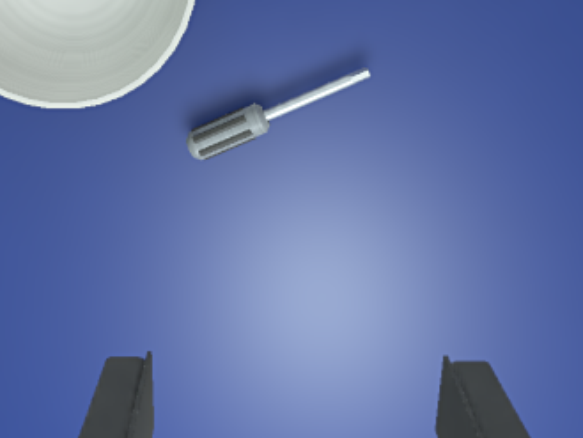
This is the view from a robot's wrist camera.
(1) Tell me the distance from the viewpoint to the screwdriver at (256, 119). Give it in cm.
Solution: 41.9 cm.
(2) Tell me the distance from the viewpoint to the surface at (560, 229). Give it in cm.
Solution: 46.9 cm.
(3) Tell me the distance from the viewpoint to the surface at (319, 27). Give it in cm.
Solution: 41.8 cm.
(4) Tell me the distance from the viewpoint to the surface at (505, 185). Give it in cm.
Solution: 45.7 cm.
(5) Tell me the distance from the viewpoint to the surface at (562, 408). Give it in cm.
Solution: 51.9 cm.
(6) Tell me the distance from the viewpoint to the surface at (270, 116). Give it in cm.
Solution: 42.3 cm.
